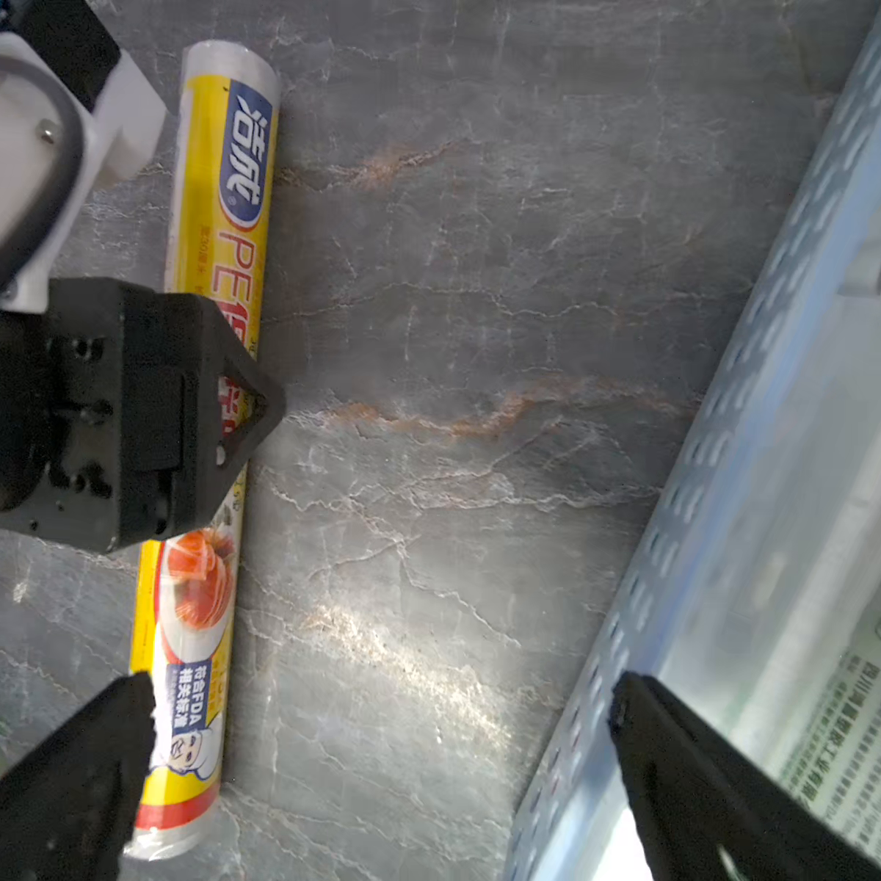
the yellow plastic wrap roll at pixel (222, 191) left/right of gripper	left
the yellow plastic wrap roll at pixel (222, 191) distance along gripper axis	0.151 m
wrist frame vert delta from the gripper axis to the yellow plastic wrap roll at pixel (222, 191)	0.080 m up
